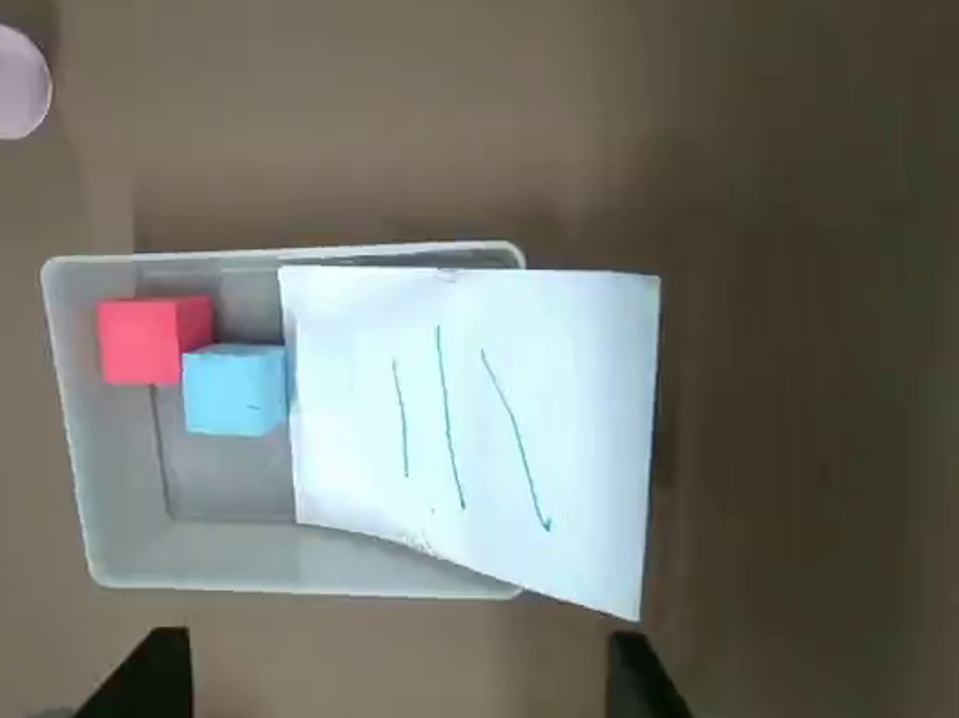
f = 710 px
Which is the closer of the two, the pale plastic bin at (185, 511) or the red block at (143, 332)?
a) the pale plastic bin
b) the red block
b
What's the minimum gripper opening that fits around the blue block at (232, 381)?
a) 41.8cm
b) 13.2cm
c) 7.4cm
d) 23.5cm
c
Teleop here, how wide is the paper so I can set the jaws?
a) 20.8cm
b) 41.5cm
a
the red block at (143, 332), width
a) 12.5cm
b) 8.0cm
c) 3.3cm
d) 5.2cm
b
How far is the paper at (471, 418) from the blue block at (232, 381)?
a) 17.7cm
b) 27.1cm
a
